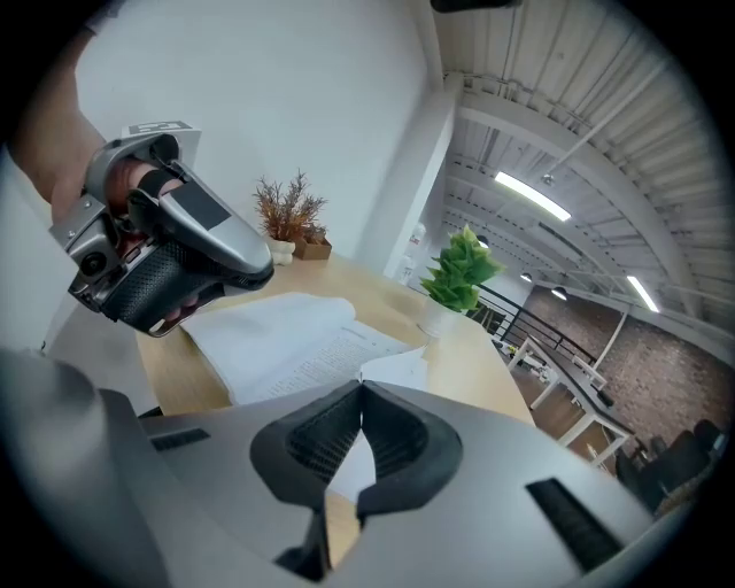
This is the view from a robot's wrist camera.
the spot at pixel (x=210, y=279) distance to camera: 93 millimeters
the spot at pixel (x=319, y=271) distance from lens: 619 millimeters
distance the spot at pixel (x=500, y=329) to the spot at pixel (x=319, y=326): 4368 millimeters
